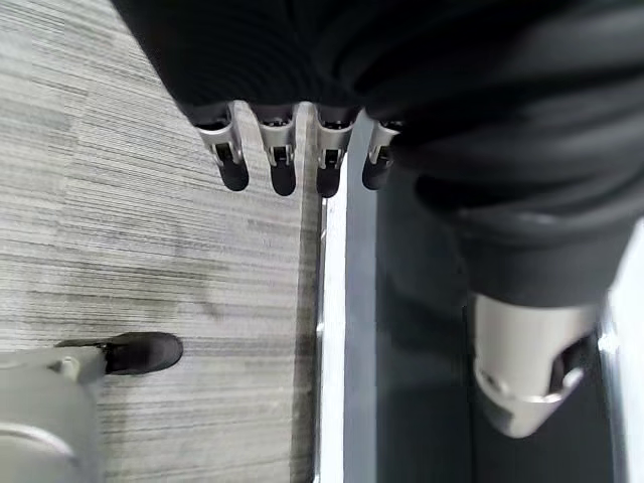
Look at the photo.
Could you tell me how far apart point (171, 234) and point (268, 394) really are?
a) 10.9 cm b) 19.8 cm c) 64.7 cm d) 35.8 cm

d

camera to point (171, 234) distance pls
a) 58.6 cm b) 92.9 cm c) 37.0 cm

a

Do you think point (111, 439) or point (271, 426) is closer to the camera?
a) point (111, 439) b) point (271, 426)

a

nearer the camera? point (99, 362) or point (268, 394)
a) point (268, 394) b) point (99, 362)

b

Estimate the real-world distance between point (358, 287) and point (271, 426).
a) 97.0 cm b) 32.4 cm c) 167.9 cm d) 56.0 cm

b

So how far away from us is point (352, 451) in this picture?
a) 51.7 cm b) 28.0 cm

a

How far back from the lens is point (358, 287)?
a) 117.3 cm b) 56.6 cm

b

